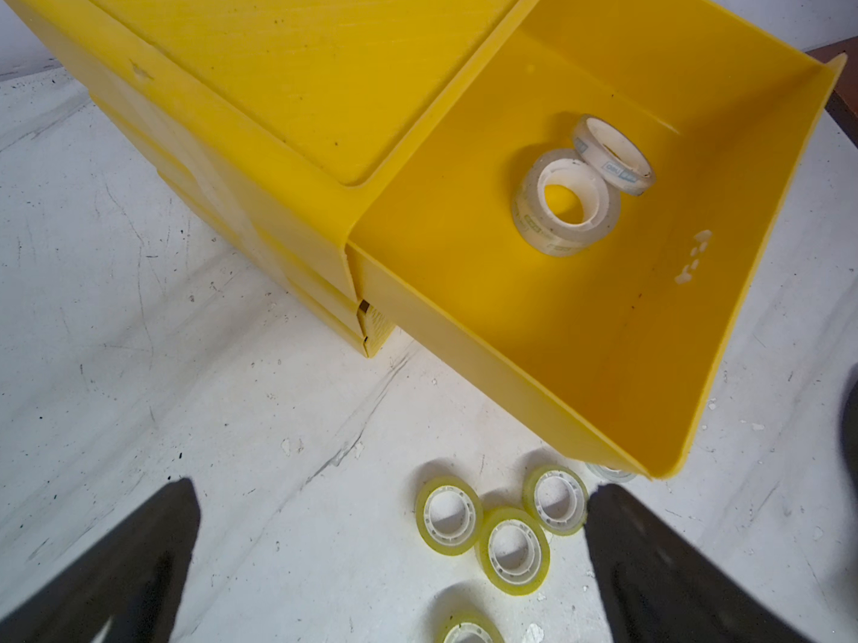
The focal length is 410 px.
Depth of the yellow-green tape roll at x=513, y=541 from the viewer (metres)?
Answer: about 0.292 metres
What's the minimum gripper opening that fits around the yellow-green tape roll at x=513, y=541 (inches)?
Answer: about 1.9 inches
